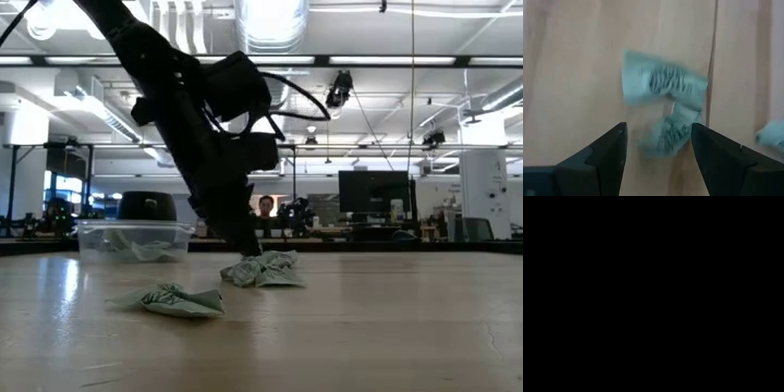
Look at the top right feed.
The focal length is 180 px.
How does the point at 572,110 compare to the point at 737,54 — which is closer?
the point at 572,110

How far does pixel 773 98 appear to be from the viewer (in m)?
0.131

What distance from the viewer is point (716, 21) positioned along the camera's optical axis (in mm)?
136

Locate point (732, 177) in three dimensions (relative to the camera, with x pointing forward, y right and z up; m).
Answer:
(0.067, 0.029, -0.030)

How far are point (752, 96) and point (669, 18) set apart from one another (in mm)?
82

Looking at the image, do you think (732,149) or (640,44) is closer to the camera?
(732,149)

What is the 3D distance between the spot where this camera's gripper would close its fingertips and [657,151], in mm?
14

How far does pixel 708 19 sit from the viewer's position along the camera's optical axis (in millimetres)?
136

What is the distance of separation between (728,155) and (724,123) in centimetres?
5.8

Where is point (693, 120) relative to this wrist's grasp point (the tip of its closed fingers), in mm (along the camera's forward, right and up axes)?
(6, 22, 5)

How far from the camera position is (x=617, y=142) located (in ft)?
0.260

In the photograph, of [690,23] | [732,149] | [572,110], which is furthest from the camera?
[690,23]

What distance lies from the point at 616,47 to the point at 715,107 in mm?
81

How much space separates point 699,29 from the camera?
13.3 centimetres

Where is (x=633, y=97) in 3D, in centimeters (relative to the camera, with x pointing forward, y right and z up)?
(10.2, -1.2, 0.0)

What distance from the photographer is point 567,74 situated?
11.6cm

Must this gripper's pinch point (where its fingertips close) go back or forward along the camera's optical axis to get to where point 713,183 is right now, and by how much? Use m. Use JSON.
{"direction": "back", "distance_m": 0.028}

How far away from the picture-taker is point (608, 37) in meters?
0.124

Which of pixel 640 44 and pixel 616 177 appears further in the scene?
pixel 640 44

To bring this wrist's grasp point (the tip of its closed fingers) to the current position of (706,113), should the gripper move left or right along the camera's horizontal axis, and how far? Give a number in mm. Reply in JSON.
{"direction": "right", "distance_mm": 32}

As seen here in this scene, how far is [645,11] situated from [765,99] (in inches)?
4.28

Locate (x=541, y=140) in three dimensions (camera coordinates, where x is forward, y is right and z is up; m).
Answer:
(0.107, -0.071, -0.027)

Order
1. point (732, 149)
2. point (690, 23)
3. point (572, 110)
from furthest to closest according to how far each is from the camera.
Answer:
point (690, 23), point (572, 110), point (732, 149)

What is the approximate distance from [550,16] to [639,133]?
0.103 meters

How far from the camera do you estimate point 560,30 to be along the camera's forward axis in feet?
0.395

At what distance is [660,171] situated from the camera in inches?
4.43

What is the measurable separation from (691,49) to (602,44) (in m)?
0.064
